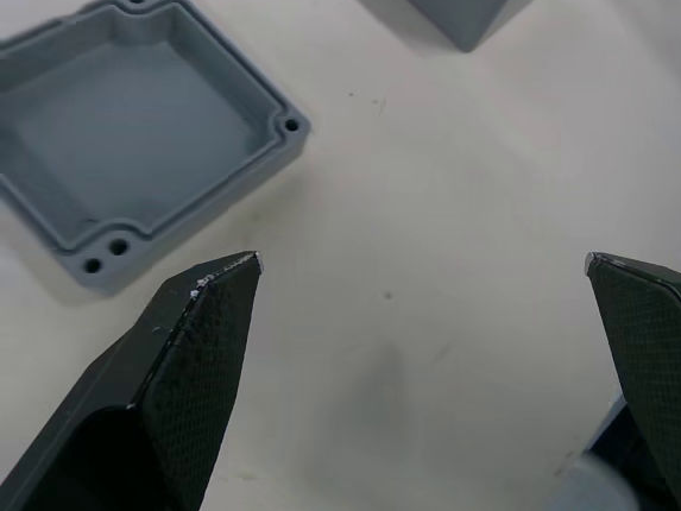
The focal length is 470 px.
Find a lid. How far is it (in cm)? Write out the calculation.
Pixel: (130, 190)
Opposite edges: (11, 202), (226, 39)
Span in pixels = sqrt((226 - 11)^2 + (202 - 39)^2) = 270 px
Physical span: about 7.6 cm
Distance from the camera = focal length * physical span / span in pixels = 470 * 7.6 / 270 = 13.2 cm
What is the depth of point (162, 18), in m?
0.147
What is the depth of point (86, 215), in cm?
12.5
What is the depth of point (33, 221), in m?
0.114
